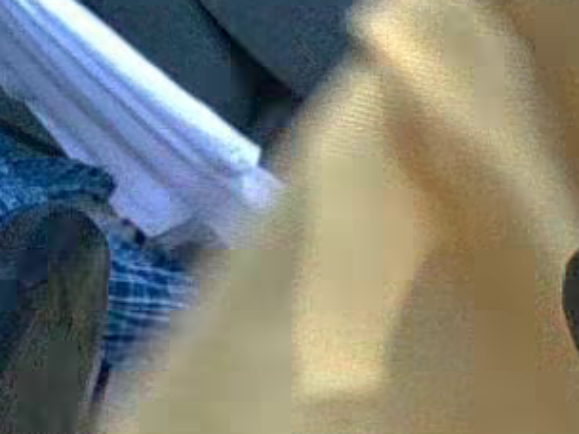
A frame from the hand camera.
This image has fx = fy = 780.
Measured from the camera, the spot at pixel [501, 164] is 0.124 metres away.
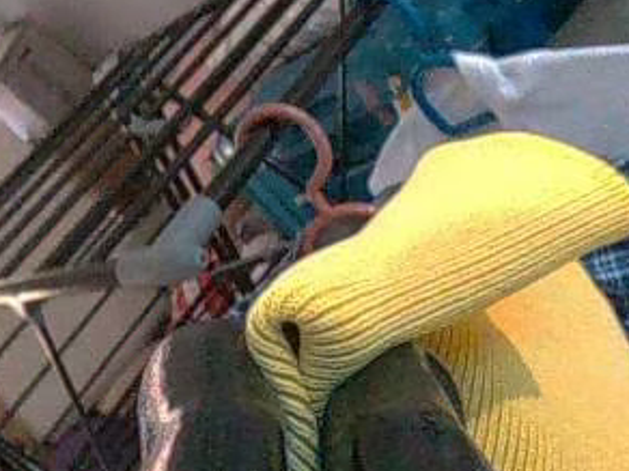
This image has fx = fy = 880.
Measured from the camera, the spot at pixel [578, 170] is 0.095 metres away.
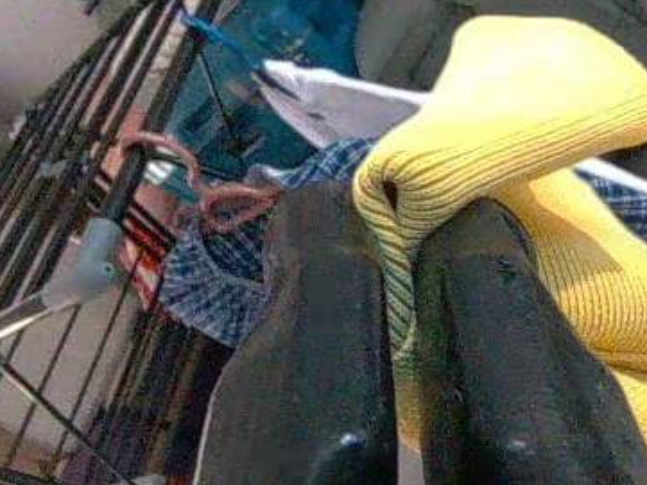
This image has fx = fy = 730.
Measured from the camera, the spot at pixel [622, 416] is 0.064 metres away.
